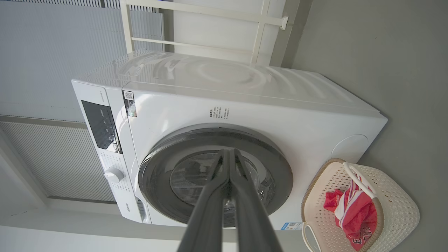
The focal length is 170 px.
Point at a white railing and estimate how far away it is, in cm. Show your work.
Pixel: (260, 18)
Endpoints: (124, 31), (263, 31)
Apparent size = 263 − 124 = 139 px
True size ≈ 85.5 cm
Distance = focal length × true size / apparent size = 170 × 85.5 / 139 = 104.6 cm
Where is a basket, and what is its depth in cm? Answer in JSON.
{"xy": [397, 210], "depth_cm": 33.6}
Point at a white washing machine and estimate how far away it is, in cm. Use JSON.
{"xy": [175, 107], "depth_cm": 43.2}
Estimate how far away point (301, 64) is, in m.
1.02
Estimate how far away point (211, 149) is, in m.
0.48
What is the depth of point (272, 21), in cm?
112.0
